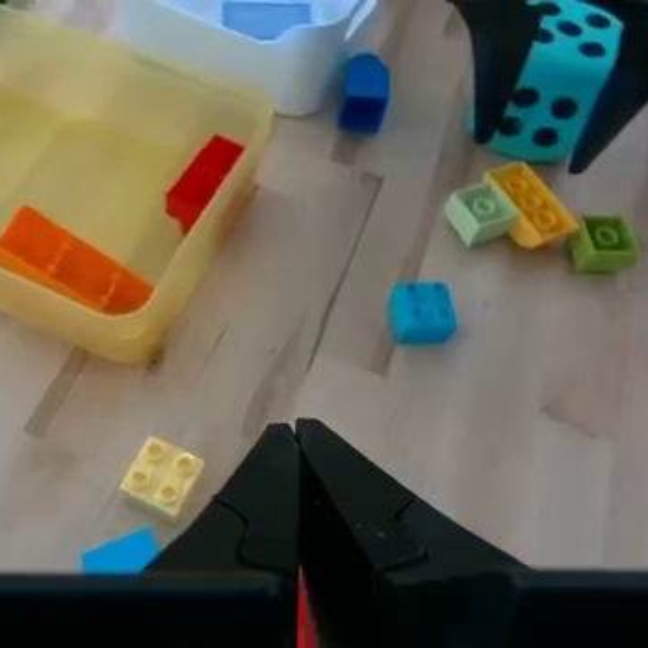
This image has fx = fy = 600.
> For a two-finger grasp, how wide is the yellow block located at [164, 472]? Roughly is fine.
It measures about 32mm.
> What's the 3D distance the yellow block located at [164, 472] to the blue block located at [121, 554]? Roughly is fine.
It's about 46mm.
